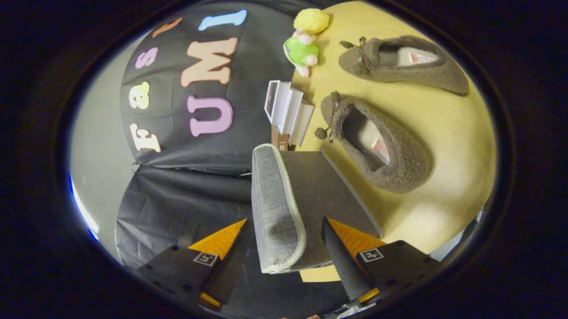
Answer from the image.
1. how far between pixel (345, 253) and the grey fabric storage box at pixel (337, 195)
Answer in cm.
15.1 cm
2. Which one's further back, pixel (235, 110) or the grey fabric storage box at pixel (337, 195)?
pixel (235, 110)
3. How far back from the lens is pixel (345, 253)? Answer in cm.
7.6 cm
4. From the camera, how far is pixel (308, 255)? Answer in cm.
12.7 cm
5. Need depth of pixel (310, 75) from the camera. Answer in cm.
43.3 cm
